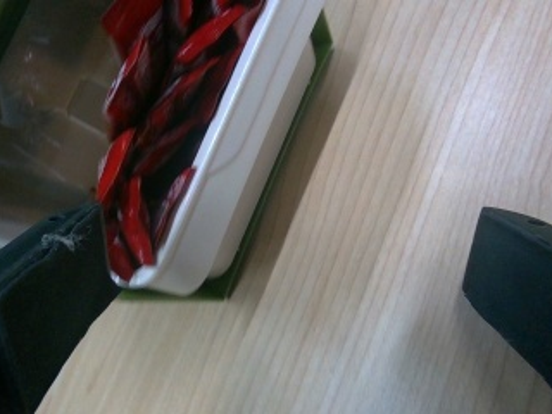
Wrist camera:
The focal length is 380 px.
**Question:** Not the pixel distance, the real one: how far is the tray at pixel x=232, y=173 from the spot at x=169, y=112? Not visible? Then just say none.
**Answer:** roughly 0.028 metres

**Question:** Please report the distance between the lens and the spot at x=288, y=297.
**Answer:** roughly 0.156 metres

**Question:** How far would I have to move to get from the spot at x=259, y=50 to the red packets at pixel x=154, y=130 in a straight line? Not visible? Then just say none.
**Answer:** roughly 0.043 metres

